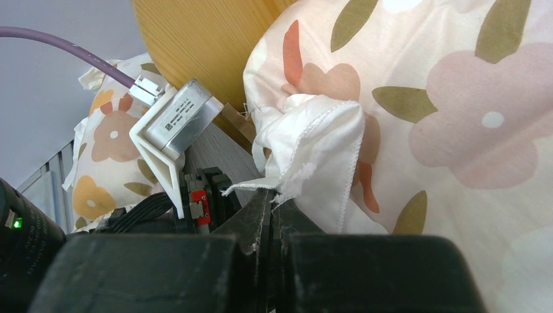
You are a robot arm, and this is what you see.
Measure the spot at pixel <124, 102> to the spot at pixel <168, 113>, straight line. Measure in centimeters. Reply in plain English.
A straight line from the spot at pixel <124, 102> to the spot at pixel <168, 113> would be 21.2 centimeters long.

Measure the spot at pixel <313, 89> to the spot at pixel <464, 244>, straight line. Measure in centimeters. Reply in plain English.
A straight line from the spot at pixel <313, 89> to the spot at pixel <464, 244> would be 9.9 centimeters long.

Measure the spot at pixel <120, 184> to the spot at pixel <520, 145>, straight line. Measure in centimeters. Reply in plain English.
A straight line from the spot at pixel <120, 184> to the spot at pixel <520, 145> would be 31.9 centimeters long.

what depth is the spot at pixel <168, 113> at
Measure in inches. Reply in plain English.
The range from the camera to the spot at pixel <168, 113> is 6.2 inches.

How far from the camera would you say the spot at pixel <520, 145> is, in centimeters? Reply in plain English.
The depth of the spot at pixel <520, 145> is 10.1 centimeters.

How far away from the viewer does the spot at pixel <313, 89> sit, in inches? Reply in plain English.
Relative to the camera, the spot at pixel <313, 89> sits at a depth of 6.0 inches.

